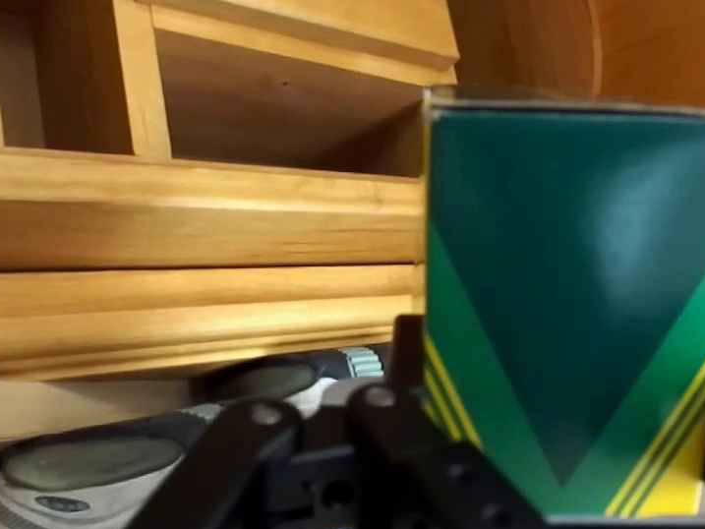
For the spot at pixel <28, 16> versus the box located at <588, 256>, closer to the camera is the box located at <588, 256>.
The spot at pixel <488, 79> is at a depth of 58.5 centimeters.
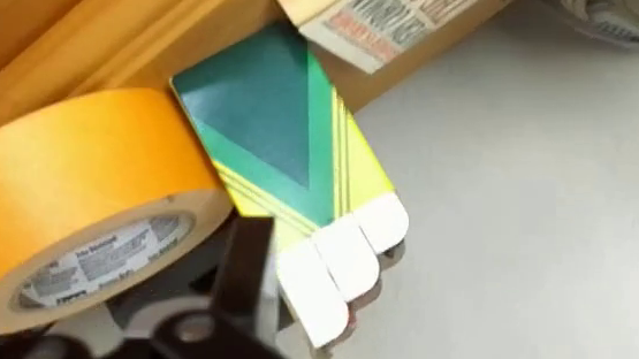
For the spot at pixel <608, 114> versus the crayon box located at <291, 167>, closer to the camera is the crayon box located at <291, 167>.
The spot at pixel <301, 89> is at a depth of 33.2 centimeters.
